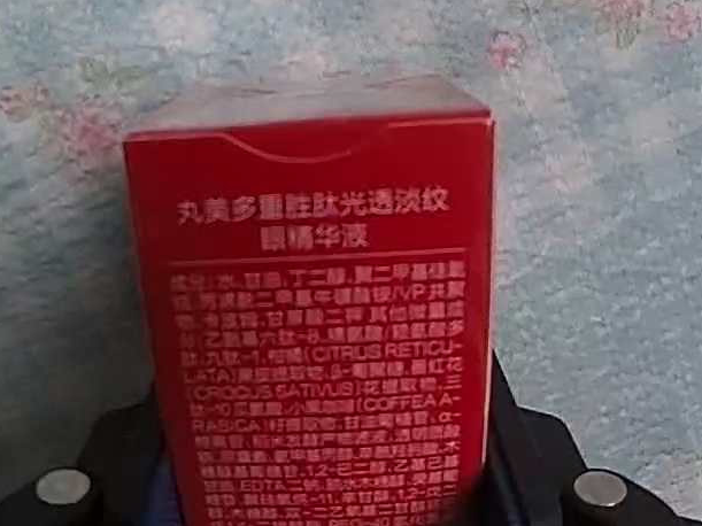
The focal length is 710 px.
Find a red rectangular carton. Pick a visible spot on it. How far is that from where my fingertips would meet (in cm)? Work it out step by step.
Where the fingertips would meet: at (330, 370), depth ≈ 12.9 cm
Red rectangular carton: at (314, 233), depth ≈ 7.6 cm
Forward = object depth − fingertip depth = 7.6 − 12.9 = -5.3 cm
Right of the fingertips ≈ -0.2 cm
Down from the fingertips ≈ -3.0 cm
Total distance = √(forward² + right² + down²) = √((-5.3)² + (-0.2)² + (-3.0)²) = 6.1 cm
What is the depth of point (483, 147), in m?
0.073
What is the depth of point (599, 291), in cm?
12.6
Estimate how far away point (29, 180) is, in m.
0.121
